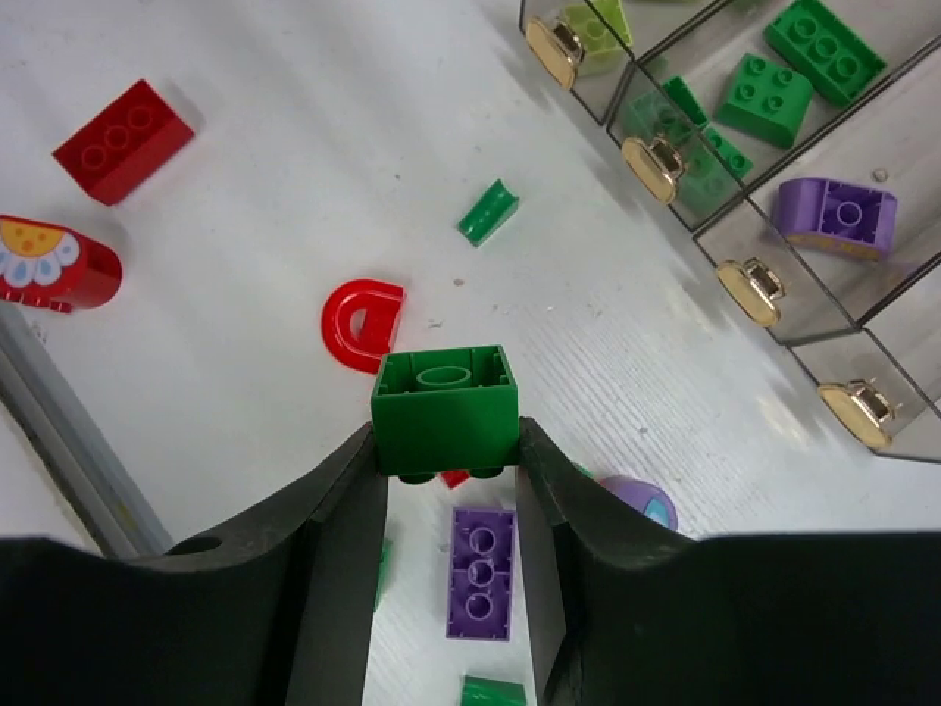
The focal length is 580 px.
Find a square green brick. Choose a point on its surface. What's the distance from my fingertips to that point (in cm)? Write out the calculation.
Where the fingertips would meet: at (452, 432), depth ≈ 14.9 cm
Square green brick: at (444, 397), depth ≈ 12.5 cm
Forward = object depth - fingertip depth = 12.5 - 14.9 = -2.4 cm
Right of the fingertips ≈ -0.1 cm
Down from the fingertips ≈ -1.0 cm
Total distance = √(forward² + right² + down²) = √((-2.4)² + (-0.1)² + (-1.0)²) = 2.6 cm
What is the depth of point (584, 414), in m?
0.316
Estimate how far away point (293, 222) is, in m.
0.326
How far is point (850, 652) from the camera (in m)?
0.030
